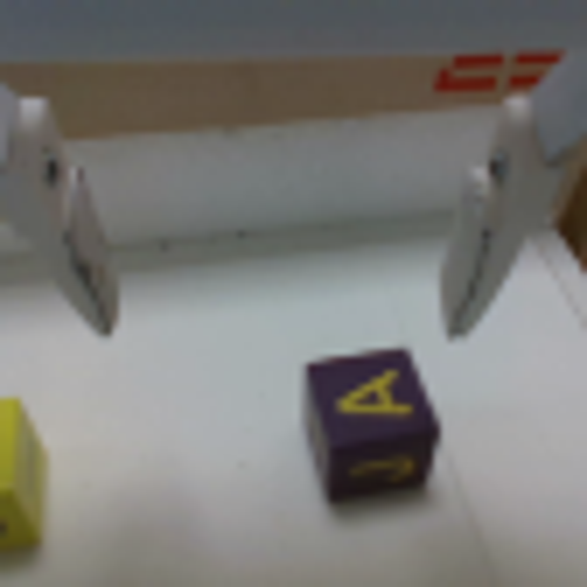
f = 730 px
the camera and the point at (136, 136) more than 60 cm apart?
No
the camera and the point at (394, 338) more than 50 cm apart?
No
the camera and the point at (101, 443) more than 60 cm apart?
No
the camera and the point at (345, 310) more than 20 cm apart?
Yes
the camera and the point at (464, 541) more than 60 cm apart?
No
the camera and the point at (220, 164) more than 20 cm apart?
Yes
